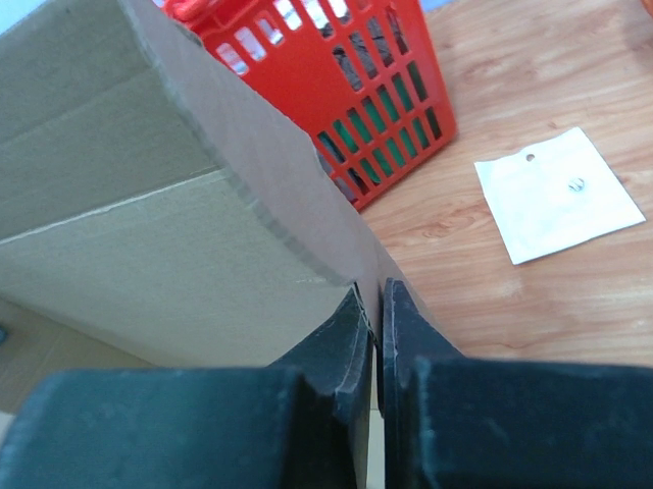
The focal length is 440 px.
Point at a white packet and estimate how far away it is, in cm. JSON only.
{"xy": [558, 194], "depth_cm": 34.2}
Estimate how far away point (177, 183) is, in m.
0.141
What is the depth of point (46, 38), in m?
0.097
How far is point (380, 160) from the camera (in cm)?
40.2
